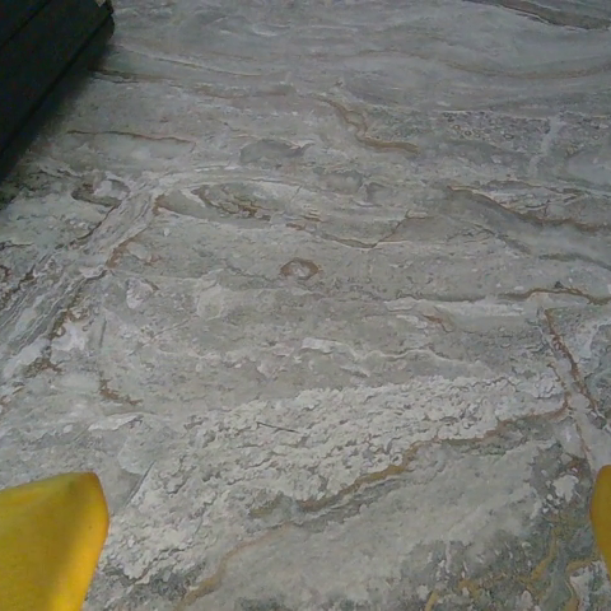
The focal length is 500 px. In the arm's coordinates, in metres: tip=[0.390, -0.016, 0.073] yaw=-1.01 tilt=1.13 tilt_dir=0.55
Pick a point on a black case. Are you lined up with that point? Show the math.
Black case: pixel (9, 56)
Spot straight below the gripper: (347, 563)
Error right in the picture ≈ -0.142 m
Error up in the picture ≈ 0.189 m
Picture right, in the arm's axes = (cos(yaw), sin(yaw)) = (cos(-1.01), sin(-1.01)) = (0.532, -0.847)
Picture up, in the arm's axes = (-sin(yaw), cos(yaw)) = (0.847, 0.532)
Move = error right * picture right + error up * picture up = -0.142 * (0.532, -0.847) + 0.189 * (0.847, 0.532) = (0.085, 0.221) m
New position = tip + move = (0.390, -0.016) + (0.085, 0.221) = (0.475, 0.205) m
Length of the move = sqrt(0.085^2 + 0.221^2) = 0.237 m
Lined up (within 0.02 m)? 0.237 >= 0.02, so no
